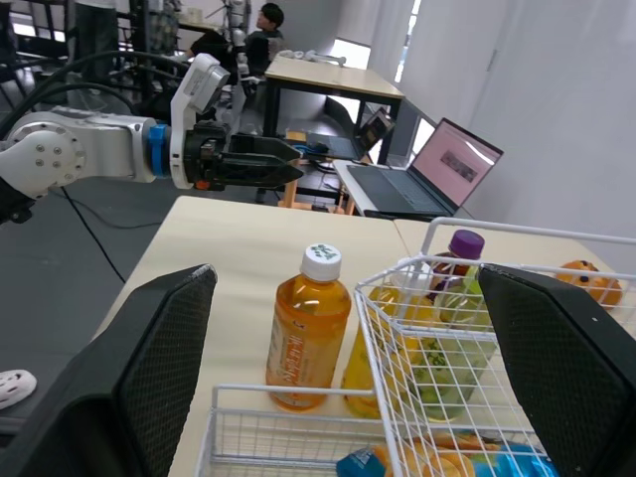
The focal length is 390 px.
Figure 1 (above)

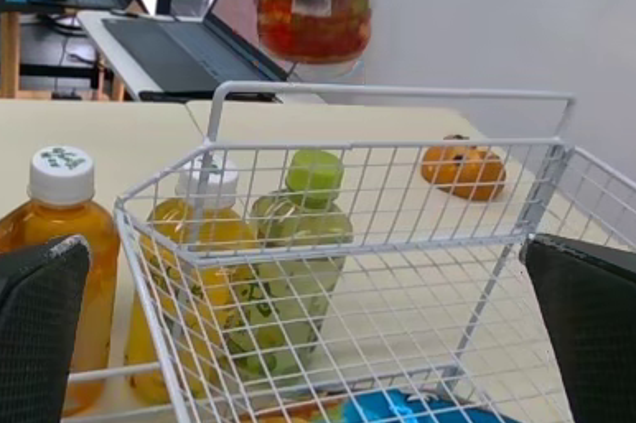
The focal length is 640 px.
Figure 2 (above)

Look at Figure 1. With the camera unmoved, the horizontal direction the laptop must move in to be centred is left.
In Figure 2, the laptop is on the left.
